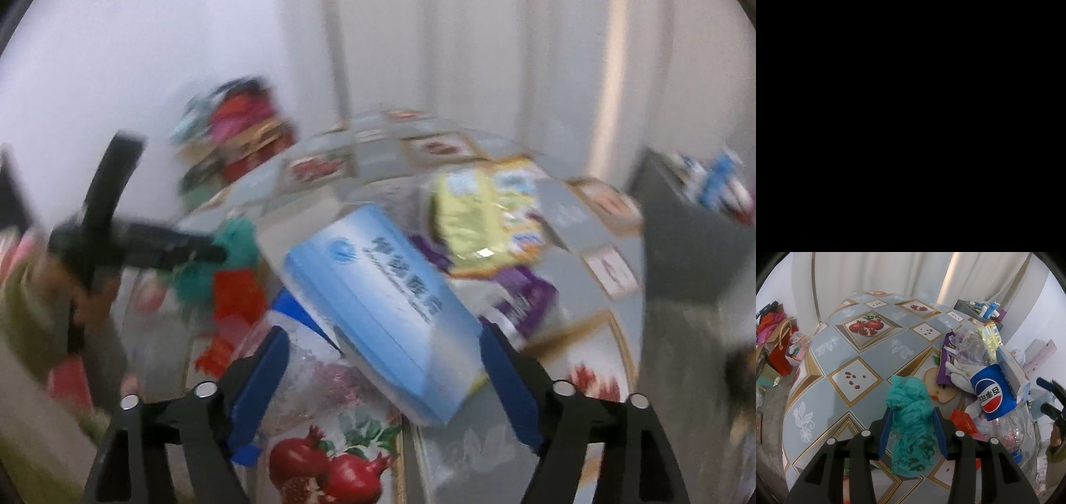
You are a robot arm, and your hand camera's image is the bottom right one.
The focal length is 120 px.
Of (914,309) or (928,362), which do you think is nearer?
(928,362)

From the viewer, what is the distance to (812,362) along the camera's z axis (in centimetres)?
15.9

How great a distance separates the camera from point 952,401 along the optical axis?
18.8 centimetres

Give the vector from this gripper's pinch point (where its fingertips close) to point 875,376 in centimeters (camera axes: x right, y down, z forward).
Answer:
(-5.6, -4.4, 5.0)

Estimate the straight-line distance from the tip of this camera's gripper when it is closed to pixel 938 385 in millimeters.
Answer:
89

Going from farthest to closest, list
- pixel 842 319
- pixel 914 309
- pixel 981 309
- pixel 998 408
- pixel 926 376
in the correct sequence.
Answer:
pixel 981 309
pixel 914 309
pixel 842 319
pixel 926 376
pixel 998 408

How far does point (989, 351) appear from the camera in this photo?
0.218 m

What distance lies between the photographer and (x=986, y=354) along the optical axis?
21.7cm

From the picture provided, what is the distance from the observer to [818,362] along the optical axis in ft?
0.533

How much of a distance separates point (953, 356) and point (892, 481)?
0.816ft

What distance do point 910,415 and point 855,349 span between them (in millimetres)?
166

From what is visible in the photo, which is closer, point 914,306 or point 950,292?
point 914,306

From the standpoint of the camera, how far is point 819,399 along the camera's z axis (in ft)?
0.443

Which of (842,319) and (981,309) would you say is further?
(981,309)

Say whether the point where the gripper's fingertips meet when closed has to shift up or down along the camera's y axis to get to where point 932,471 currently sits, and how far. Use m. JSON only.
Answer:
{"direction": "down", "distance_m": 0.084}

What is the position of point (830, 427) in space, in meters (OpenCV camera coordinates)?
(-0.105, 0.058, 0.123)

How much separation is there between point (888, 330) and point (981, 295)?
1.274 m

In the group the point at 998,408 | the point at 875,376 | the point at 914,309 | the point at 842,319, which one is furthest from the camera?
the point at 914,309

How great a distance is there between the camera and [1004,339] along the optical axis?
999 mm

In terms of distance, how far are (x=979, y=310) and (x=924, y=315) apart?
803mm

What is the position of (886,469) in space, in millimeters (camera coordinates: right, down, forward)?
(-30, 107, 116)

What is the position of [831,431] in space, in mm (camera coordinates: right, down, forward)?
(-104, 64, 120)

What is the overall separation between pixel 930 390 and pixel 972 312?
0.945 meters

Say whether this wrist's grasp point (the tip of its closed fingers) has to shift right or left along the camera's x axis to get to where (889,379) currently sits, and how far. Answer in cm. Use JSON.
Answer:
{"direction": "left", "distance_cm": 3.2}

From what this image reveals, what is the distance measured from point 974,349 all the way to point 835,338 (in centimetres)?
29.4

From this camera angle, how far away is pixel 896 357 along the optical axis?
211mm

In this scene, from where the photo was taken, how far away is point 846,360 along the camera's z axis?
18.3 centimetres
